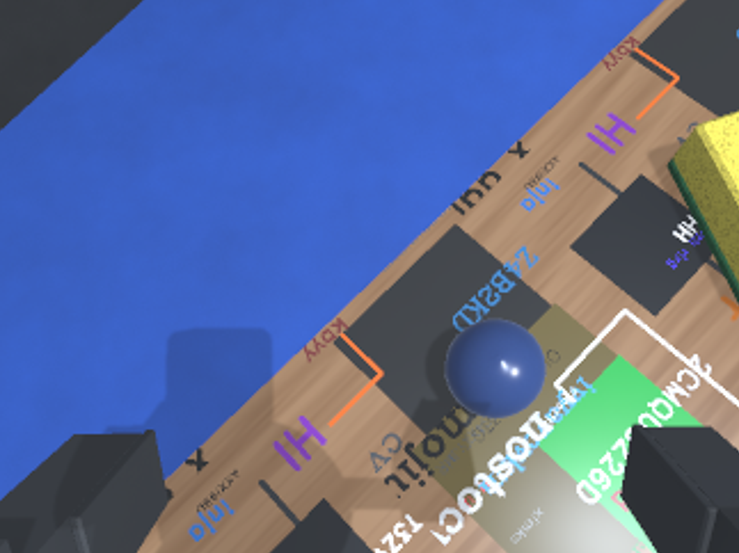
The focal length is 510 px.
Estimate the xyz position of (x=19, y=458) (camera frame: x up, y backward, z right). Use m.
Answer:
(-0.091, -0.252, -0.170)

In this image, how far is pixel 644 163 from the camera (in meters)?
0.264

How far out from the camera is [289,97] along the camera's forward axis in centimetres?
30.9

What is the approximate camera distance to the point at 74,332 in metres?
0.273

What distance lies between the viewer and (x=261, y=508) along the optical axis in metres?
0.226

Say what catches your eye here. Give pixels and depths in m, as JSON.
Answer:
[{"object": "ball", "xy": [495, 369], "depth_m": 0.194}]

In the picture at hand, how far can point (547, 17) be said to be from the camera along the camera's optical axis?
12.10 inches

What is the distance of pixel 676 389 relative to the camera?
22.1 cm

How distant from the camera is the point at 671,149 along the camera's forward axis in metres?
0.265

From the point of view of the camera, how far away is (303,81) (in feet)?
1.025
